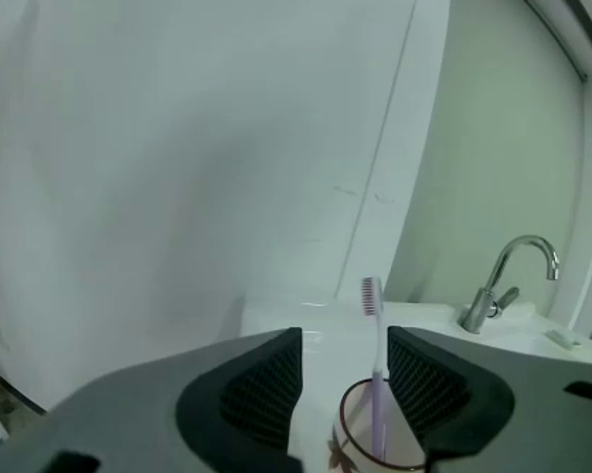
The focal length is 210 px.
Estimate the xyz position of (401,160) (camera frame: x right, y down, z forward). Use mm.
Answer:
(185, -137, 336)

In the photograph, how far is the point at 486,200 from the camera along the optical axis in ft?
1.738

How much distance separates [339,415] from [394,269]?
49.6 cm

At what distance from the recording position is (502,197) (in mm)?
534

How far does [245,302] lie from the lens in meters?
0.348

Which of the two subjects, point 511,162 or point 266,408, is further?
point 511,162

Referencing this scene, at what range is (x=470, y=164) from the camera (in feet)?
1.646

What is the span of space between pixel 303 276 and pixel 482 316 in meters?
0.422

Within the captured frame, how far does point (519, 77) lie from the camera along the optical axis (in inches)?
17.42

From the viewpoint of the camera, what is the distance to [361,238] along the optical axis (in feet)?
1.176

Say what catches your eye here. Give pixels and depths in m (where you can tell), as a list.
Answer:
- chrome tap [477,309]: 0.364 m
- purple toothbrush [378,408]: 0.121 m
- white cup [367,448]

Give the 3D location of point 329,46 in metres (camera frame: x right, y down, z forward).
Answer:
(0.041, -0.325, 0.287)

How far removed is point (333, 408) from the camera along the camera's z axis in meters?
0.198

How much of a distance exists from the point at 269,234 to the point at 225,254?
7.7 cm

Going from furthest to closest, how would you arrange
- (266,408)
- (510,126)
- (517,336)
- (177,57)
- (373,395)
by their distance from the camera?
(510,126) → (517,336) → (177,57) → (373,395) → (266,408)

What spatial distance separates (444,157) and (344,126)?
1.268ft

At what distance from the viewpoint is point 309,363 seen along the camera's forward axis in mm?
264
